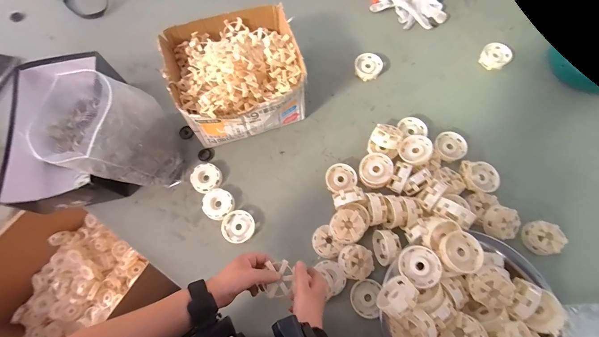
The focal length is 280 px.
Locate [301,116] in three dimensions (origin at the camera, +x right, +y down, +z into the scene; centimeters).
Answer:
(0.5, -12.7, 69.3)

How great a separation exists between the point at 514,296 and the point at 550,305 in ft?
0.186

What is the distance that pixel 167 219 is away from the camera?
24.85 inches

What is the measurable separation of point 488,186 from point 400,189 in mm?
202

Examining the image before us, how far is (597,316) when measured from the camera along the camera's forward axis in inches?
20.35

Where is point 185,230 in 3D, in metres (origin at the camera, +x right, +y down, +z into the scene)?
(-0.252, 0.137, 0.624)

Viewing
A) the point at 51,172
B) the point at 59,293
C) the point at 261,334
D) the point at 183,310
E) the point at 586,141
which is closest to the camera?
the point at 183,310

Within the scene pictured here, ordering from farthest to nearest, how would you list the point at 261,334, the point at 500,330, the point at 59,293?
the point at 59,293, the point at 261,334, the point at 500,330

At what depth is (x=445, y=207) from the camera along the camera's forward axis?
525 mm

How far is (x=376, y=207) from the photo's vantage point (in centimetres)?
57.0

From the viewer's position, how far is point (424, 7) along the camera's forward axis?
2.647 feet

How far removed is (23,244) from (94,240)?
8.52 inches

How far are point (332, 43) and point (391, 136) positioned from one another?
0.350 metres

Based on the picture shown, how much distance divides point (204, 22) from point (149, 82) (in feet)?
0.791

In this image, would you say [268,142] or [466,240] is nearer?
[466,240]

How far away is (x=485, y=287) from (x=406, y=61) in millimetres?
578

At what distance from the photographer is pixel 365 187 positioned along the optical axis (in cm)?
64.0

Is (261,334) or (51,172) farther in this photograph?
(51,172)

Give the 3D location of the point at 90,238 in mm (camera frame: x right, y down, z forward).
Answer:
(-851, 287, 1149)

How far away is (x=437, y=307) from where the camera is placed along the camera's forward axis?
46.2 centimetres

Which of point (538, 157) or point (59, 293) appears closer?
point (538, 157)

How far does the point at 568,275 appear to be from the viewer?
57.7 centimetres

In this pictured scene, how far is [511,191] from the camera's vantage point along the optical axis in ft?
2.413
